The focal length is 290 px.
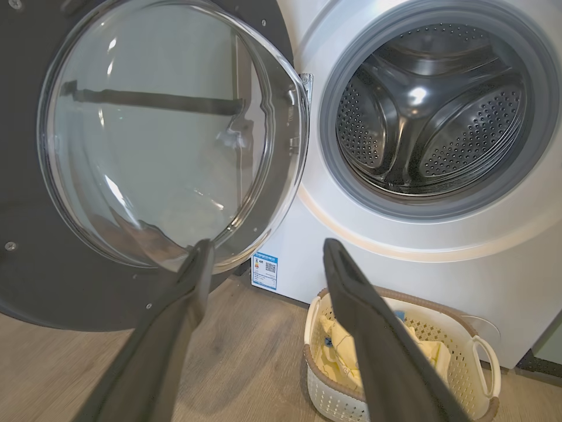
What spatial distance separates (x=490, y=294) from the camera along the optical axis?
52.0 centimetres

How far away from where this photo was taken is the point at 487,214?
1.544ft

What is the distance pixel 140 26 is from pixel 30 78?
97 millimetres

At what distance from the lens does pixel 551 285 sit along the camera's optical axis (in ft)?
1.535

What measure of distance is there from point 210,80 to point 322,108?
0.776 ft

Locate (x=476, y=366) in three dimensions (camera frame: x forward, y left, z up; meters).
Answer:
(0.480, -0.323, -0.257)

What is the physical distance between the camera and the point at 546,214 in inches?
16.90

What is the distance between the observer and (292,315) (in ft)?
2.412

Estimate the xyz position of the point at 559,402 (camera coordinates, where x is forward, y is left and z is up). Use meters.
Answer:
(0.553, -0.550, -0.378)

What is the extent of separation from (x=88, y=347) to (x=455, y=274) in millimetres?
820

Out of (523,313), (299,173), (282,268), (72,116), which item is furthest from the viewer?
(282,268)

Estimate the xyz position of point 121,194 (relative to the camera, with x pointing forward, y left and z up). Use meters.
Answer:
(0.262, 0.149, 0.015)

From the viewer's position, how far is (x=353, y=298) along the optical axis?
0.070 metres

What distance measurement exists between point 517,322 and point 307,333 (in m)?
0.389

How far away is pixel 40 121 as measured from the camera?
0.193m

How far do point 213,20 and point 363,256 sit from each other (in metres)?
0.482

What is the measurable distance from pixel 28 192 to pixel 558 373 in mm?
890

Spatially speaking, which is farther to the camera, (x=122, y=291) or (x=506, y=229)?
(x=506, y=229)

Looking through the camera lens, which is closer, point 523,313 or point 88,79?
point 88,79

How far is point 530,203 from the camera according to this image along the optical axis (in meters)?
0.436

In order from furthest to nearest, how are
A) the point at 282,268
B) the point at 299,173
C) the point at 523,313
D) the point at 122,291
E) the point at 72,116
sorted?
the point at 282,268 → the point at 523,313 → the point at 299,173 → the point at 122,291 → the point at 72,116

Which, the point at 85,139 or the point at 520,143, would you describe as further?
the point at 520,143

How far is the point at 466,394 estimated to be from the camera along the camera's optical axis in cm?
47.0
